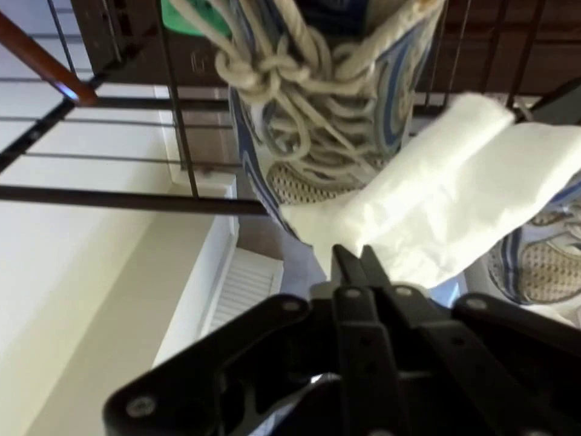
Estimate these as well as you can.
Measured from the camera, the spot at (265, 295) is 1716 millimeters away.
Measured from the camera, the spot at (411, 298) is 127 millimeters away.
Measured from the camera, the spot at (575, 118) is 209 millimeters away.
